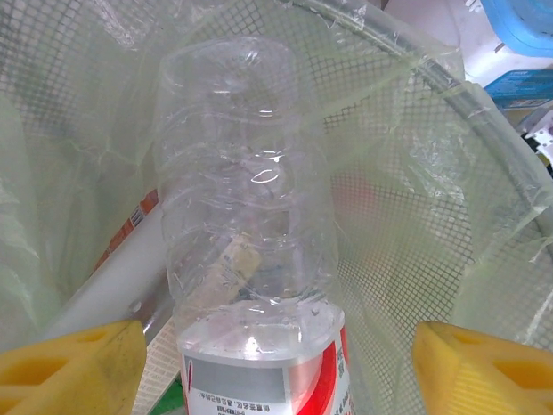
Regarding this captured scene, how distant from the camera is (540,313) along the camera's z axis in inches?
5.32

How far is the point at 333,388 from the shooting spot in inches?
4.97

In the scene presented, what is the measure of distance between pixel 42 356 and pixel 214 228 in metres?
0.06

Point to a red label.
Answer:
(320,390)

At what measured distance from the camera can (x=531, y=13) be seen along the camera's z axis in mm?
335

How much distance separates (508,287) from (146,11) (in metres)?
0.18

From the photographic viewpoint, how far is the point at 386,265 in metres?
0.23

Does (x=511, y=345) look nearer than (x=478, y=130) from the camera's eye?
Yes

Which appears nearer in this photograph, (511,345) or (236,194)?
(511,345)

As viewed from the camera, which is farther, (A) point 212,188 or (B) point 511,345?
(A) point 212,188

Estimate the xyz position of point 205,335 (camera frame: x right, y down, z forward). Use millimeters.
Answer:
(-24, 43, 118)

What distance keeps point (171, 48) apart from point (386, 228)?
0.15 metres

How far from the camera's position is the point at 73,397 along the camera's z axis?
0.207 ft

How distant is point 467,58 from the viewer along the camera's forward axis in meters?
0.39

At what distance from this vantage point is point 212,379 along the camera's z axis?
117 mm

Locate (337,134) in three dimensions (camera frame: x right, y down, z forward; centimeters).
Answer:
(3.1, -3.7, 17.7)

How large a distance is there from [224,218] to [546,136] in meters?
0.42

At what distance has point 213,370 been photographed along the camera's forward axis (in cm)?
11.7
